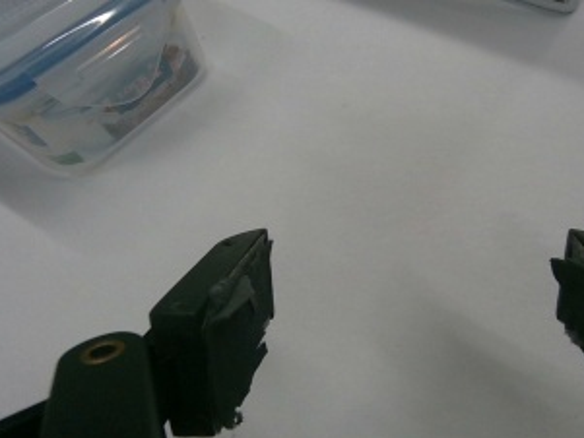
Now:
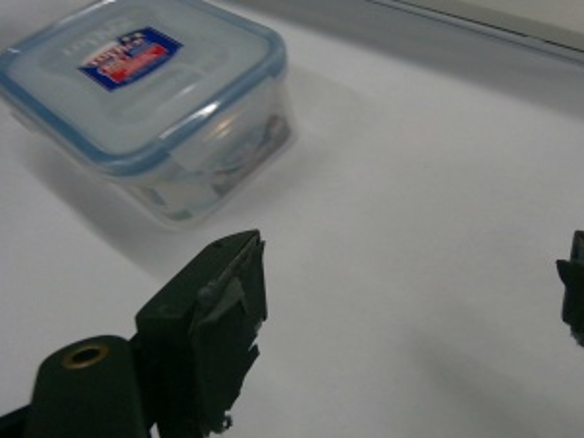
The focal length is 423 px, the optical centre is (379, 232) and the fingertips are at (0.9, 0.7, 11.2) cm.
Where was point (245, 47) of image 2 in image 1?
out of view
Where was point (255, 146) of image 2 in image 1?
[152, 80]
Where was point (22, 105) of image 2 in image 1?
out of view
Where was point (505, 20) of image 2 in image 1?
out of view
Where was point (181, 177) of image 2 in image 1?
[60, 112]
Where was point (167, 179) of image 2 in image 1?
[42, 114]
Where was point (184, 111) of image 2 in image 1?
[50, 33]
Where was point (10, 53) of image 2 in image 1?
out of view
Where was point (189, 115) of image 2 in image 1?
[56, 37]
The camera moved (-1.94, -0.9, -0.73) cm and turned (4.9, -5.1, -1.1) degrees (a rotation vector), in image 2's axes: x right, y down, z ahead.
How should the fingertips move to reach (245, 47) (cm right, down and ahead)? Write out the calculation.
Match in image 1: out of view, so can't triangulate
Estimated depth ≈ 17.5 cm
Right of the camera = (x − centre x) × depth ÷ focal length = (245 − 379) × 17.5 ÷ 423 = -5.5 cm
Down from the camera = (y − centre y) × depth ÷ focal length = (47 − 232) × 17.5 ÷ 423 = -7.7 cm
Offset = (right, down, depth) − fingertips = (-5.5, -7.7, 17.5) − (0.9, 0.7, 11.2) = (-6.4, -8.4, 6.3) cm
If I closed now, would that point be between the fingertips? no
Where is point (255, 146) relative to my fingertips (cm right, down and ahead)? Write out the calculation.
Match in image 1: (152, 80)
Lens distortion: small
Corrected for the turn = (152, 80) rotated by (-4.9, 5.1, 1.1) degrees = (206, 121)
Disparity in x = 206 − 255 = -49 px
Pixels from centre = 206 − 379 = -173 px
Depth = (focal length × move right − pixels from centre × move ahead) ÷ disparity = (423 × (-1.94) − (-173) × (-0.73)) ÷ (-49) = (-820.62 − 126.29) ÷ (-49) = -946.91 ÷ (-49) = 19.3 cm
Right of the camera = (x − centre x) × depth ÷ focal length = (255 − 379) × 19.3 ÷ 423 = -5.7 cm
Down from the camera = (y − centre y) × depth ÷ focal length = (146 − 232) × 19.3 ÷ 423 = -3.9 cm
Offset = (right, down, depth) − fingertips = (-5.7, -3.9, 19.3) − (0.9, 0.7, 11.2) = (-6.6, -4.6, 8.1) cm
If I closed now, would that point be between the fingertips? no
